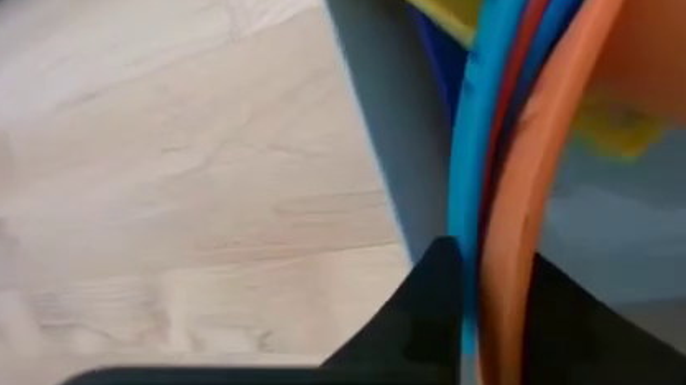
Q1. How far back is the spot at pixel column 51, row 374 relative to the spot at pixel column 231, row 311, as seen by the camera?
A1. The camera's distance to the spot at pixel column 51, row 374 is greater than its distance to the spot at pixel column 231, row 311 by 11.5 cm.

Q2. Taking 42 cm as the threshold, is the spot at pixel column 546, row 229 beyond it from the camera?
A2. no

Q3. Please tell me the depth of the spot at pixel column 99, row 257 as seen from the camera.
A3. Along the camera's viewing axis, the spot at pixel column 99, row 257 is 32.2 cm out.

Q4. So how far is the spot at pixel column 51, row 374 from the spot at pixel column 145, row 46?
A4. Measured in 3D, the distance from the spot at pixel column 51, row 374 to the spot at pixel column 145, row 46 is 25.3 cm.

Q5. What's the distance from my viewpoint to the spot at pixel column 241, row 229?
A5. The estimated depth of the spot at pixel column 241, row 229 from the camera is 25.4 cm.

Q6. Is the spot at pixel column 145, row 46 located more distant from the camera compared to the spot at pixel column 652, row 321?
A6. yes

